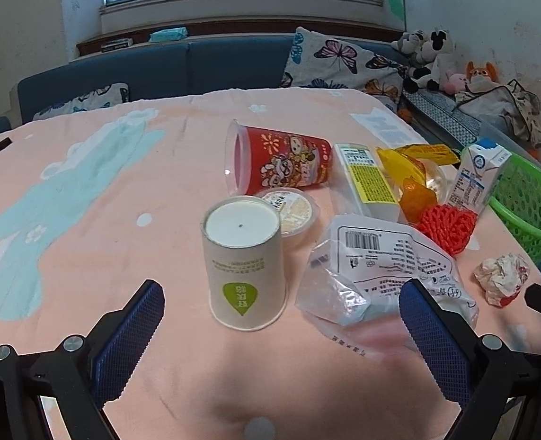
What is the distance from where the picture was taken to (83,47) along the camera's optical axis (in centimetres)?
121.3

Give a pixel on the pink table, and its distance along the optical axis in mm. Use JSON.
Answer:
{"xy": [100, 228], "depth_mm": 295}

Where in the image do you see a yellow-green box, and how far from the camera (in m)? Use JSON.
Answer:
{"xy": [367, 176], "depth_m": 0.252}

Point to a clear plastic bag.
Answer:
(378, 271)

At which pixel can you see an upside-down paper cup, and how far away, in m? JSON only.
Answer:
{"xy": [242, 262], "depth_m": 0.178}

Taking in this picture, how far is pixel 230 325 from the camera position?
0.21 metres

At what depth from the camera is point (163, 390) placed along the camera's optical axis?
175 mm

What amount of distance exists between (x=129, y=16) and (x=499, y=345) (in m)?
2.26

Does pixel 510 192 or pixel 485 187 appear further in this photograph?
pixel 510 192

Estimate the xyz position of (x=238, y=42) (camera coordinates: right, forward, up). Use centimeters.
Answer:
(-15.2, 116.1, 81.1)

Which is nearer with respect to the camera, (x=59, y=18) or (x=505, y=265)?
(x=505, y=265)

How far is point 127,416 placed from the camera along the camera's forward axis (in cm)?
15.5

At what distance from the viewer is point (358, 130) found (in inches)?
19.30

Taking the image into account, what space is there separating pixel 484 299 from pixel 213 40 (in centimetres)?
137.8

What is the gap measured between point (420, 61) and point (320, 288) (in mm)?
1512

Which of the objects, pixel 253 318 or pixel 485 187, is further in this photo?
pixel 485 187

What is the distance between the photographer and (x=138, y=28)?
1423mm

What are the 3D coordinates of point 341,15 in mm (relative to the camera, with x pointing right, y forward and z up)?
(509, 1673, 1457)

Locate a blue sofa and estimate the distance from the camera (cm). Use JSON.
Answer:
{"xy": [204, 67], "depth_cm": 120.0}

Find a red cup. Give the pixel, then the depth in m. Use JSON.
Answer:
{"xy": [279, 163], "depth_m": 0.299}

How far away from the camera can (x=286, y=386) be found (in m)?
0.18

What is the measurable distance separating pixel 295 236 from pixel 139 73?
1.32m

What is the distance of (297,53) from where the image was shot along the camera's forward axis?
1164 mm
